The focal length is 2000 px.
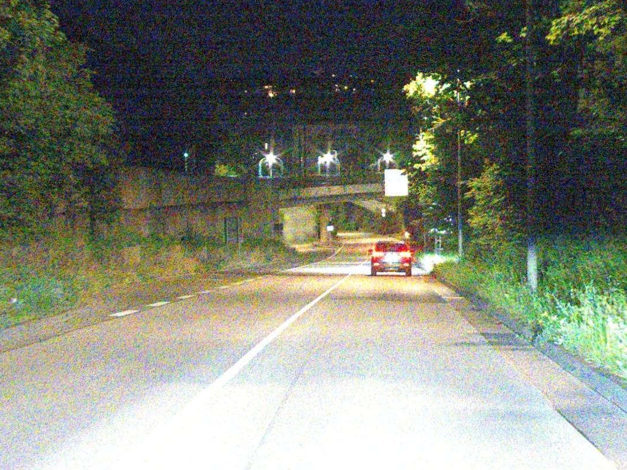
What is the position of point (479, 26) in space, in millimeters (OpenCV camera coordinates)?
(4950, -6168, 59396)

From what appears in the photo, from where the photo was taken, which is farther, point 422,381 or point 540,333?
point 540,333

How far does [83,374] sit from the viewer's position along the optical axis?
21.9 metres

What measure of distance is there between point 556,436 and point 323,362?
9.13 metres

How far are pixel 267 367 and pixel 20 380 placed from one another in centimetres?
330

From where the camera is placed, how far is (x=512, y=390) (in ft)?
64.4

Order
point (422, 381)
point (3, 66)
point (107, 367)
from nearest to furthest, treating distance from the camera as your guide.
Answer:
point (422, 381), point (107, 367), point (3, 66)

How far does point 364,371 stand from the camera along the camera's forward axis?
22.4m

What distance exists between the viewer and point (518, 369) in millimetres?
22950

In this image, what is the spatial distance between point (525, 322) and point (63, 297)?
776 centimetres

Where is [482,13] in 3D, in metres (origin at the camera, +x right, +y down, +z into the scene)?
(5.27, -6.88, 62.34)

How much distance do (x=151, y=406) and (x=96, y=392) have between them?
156cm

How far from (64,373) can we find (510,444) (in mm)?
8534

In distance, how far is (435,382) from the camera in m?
20.9

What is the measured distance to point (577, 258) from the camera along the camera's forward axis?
4776 centimetres

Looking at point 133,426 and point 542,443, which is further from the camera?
point 133,426

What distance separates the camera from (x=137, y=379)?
21049 mm

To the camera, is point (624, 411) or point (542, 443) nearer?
point (542, 443)

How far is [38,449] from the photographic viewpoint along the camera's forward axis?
563 inches

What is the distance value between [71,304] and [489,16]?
19555mm

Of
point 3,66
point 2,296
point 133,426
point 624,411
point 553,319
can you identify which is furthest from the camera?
point 3,66

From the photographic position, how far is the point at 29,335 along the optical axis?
2928 centimetres

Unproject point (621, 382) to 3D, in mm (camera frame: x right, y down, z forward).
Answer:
(2907, 1390, 18758)
